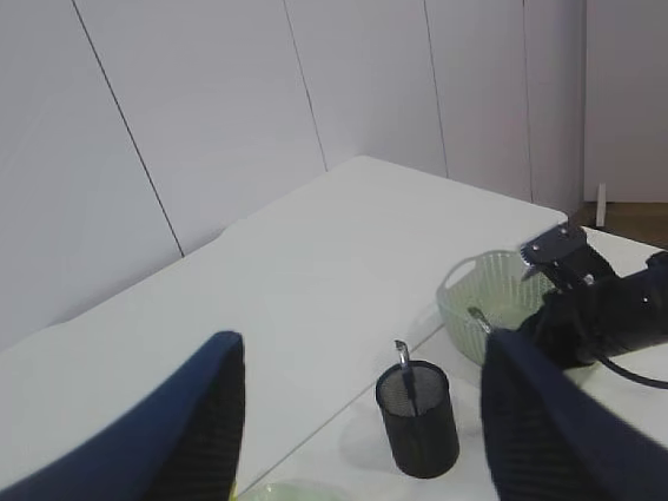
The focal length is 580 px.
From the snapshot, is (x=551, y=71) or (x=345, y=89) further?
(x=551, y=71)

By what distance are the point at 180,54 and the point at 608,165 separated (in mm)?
1608

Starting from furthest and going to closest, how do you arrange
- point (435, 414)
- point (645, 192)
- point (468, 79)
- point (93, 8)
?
point (645, 192) → point (468, 79) → point (93, 8) → point (435, 414)

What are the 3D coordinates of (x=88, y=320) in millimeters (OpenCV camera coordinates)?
(-449, 126, 1096)

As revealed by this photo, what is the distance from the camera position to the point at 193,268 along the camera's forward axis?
1.166 m

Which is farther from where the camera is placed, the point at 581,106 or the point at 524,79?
the point at 581,106

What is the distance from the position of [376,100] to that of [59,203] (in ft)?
2.465

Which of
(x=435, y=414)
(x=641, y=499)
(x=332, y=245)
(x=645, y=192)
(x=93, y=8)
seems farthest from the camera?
(x=645, y=192)

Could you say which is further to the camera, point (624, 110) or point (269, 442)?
point (624, 110)

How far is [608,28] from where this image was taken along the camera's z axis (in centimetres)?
177.1

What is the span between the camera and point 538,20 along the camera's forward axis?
1697mm

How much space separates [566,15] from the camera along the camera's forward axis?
1771 millimetres

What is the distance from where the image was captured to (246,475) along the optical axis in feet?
2.385

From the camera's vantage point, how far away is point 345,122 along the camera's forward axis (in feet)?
4.519

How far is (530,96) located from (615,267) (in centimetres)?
105.8

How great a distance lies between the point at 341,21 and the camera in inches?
49.99

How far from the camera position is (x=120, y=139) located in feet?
3.503

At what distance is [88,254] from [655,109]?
173.4 cm

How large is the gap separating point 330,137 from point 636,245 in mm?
712

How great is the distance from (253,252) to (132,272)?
0.246 metres

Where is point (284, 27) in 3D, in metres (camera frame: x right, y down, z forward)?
(-0.103, -0.462, 1.188)

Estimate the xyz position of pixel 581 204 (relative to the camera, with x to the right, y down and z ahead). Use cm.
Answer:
(97.0, -18.0, 224.7)

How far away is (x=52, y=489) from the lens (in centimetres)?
6.9
